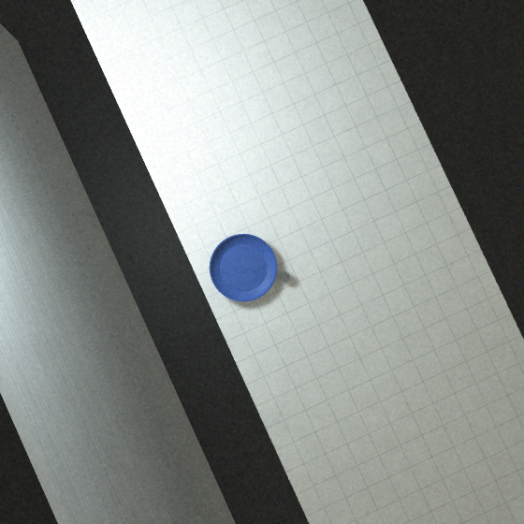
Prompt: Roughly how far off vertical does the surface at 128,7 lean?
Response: Approx. 90°

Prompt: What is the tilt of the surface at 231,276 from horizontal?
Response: Approx. 0°

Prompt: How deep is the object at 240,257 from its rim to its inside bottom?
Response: Approx. 0.5 in

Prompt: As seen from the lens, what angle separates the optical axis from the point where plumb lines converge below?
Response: Approx. 2°

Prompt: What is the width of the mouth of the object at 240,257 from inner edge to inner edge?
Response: Approx. 5.5 in

